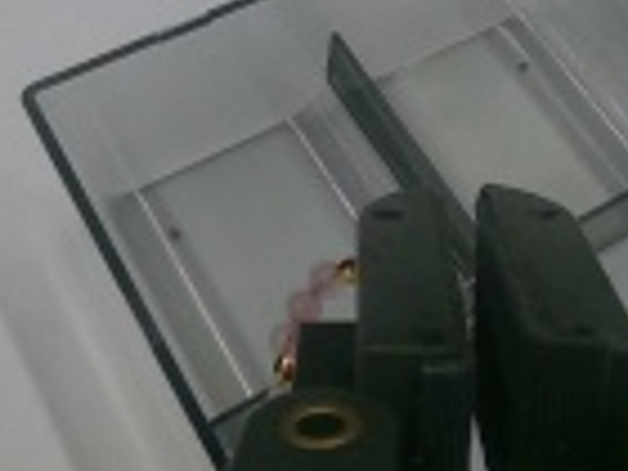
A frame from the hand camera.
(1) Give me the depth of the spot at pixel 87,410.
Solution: The camera is 19 cm from the spot at pixel 87,410.
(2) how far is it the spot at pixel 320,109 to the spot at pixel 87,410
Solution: Just about 8 cm.
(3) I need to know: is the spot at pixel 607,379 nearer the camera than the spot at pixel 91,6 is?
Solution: Yep.
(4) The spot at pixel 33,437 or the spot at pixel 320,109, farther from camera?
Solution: That's the spot at pixel 320,109.
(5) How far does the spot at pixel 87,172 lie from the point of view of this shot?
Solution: Its depth is about 20 cm.
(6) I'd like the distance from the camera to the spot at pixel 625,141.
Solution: Roughly 22 cm.
